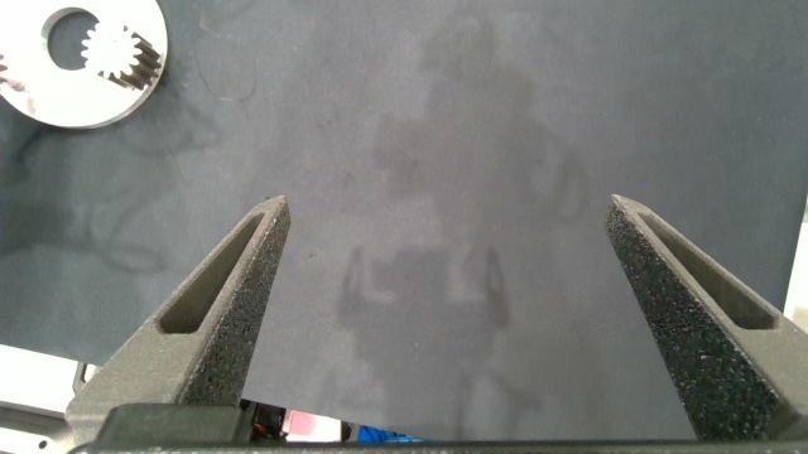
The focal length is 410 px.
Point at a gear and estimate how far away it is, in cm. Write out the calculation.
Pixel: (121, 57)
Opposite edges: (108, 79), (134, 33)
Span in pixels = √((134 − 108)² + (79 − 33)²) = 53 px
Actual span ≈ 3.8 cm
Distance from the camera = focal length × actual span / span in pixels = 410 × 3.8 / 53 = 29.4 cm
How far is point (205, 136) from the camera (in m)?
0.33
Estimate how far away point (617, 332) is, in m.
0.32
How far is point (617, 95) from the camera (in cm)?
33.0
